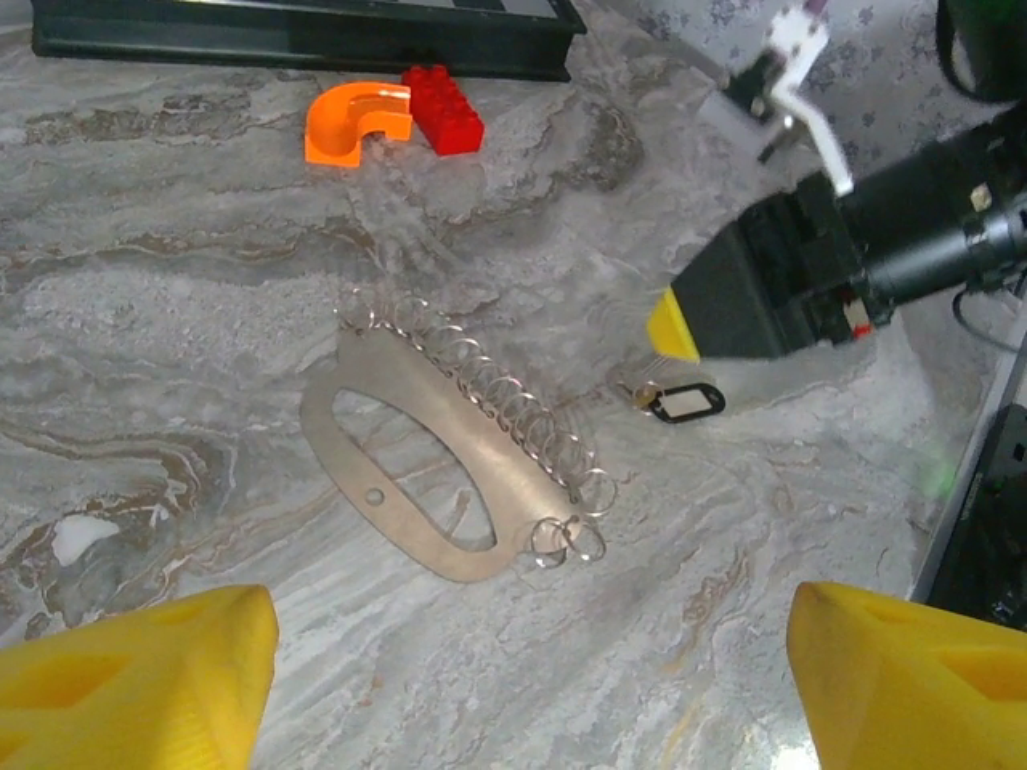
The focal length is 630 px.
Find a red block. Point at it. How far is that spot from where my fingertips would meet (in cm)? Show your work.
Where the fingertips would meet: pixel (530, 623), depth ≈ 9.3 cm
Red block: pixel (451, 124), depth ≈ 40.1 cm
Ahead = object depth − fingertip depth = 40.1 − 9.3 = 30.8 cm
Right of the fingertips ≈ -4.6 cm
Down from the fingertips ≈ -20.2 cm
Total distance = √(ahead² + right² + down²) = √(30.8² + (-4.6)² + (-20.2)²) = 37.1 cm
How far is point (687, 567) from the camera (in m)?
0.301
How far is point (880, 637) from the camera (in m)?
0.072
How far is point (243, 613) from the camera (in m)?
0.086
